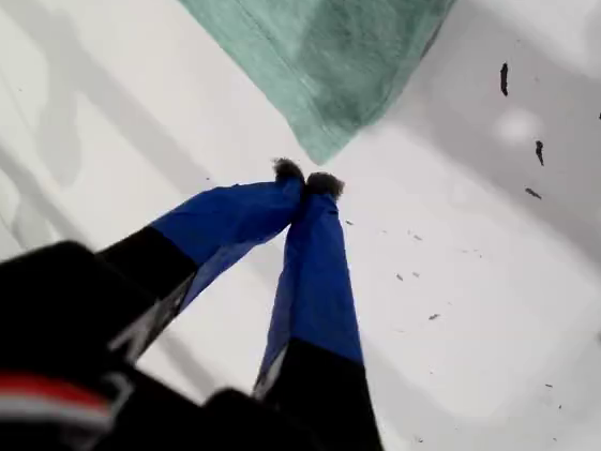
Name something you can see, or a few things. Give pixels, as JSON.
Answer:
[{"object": "tshirt", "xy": [321, 34]}]

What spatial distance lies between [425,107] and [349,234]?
0.075 m

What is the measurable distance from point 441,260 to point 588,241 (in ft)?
0.192

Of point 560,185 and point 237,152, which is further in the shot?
point 237,152

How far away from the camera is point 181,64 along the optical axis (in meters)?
0.266

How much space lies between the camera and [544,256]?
0.201m

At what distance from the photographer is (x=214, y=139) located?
0.930 feet

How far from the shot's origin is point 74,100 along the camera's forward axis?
34.2 centimetres

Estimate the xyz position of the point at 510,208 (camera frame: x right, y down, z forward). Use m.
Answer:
(0.079, -0.006, 0.199)

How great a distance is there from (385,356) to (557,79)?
16.8 centimetres

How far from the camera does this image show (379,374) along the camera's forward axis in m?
0.292

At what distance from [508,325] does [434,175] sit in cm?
7.5

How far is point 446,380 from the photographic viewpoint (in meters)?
0.268

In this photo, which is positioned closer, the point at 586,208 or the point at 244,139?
the point at 586,208

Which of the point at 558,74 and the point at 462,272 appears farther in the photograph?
the point at 462,272

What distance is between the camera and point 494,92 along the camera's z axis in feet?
0.587

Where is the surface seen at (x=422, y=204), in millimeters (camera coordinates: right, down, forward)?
(51, -9, 219)

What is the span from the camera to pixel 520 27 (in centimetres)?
16.4
